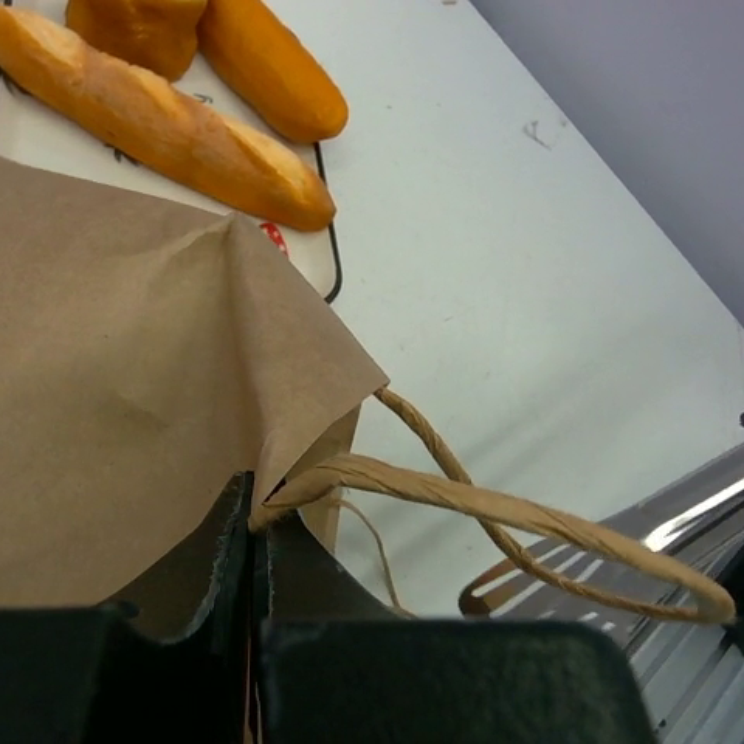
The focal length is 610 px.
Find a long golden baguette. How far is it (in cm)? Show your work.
Position in the image: (121, 101)
Edges: (121, 149), (160, 77)
Size in the image = √((160 - 121)² + (149 - 77)²) = 82 px
True size ≈ 6.1 cm
Distance from the camera = focal length · true size / size in the image = 610 · 6.1 / 82 = 45.4 cm
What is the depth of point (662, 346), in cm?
61.8
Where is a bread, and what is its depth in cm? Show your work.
Position in the image: (251, 50)
Edges: (243, 97), (298, 42)
Size in the image = √((298 - 243)² + (97 - 42)²) = 78 px
True size ≈ 6.6 cm
Distance from the camera = focal length · true size / size in the image = 610 · 6.6 / 78 = 51.6 cm
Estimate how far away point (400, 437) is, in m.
0.446
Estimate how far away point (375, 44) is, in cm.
68.5
